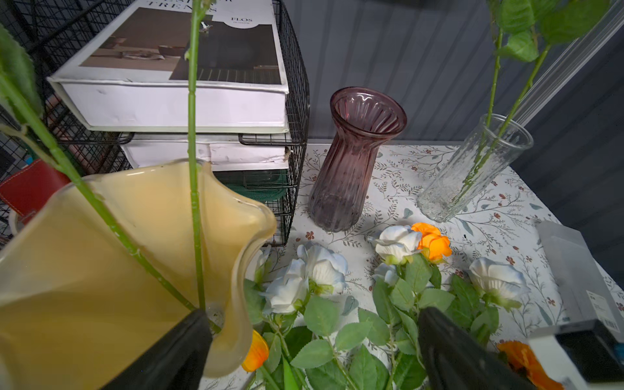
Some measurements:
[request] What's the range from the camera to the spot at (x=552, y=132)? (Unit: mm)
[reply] Relative to the camera, the spot at (x=552, y=132) sits at a depth of 561 mm.
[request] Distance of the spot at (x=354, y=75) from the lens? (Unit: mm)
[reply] The estimated depth of the spot at (x=354, y=75) from the camera is 485 mm.
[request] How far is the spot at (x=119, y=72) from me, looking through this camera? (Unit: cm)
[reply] The spot at (x=119, y=72) sits 17.2 cm from the camera.
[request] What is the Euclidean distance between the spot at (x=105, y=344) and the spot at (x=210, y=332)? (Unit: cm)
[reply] The straight-line distance between the spot at (x=105, y=344) and the spot at (x=210, y=332) is 9.7 cm.
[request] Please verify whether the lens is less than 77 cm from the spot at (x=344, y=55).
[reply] yes
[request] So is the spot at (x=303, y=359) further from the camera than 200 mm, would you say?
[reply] yes
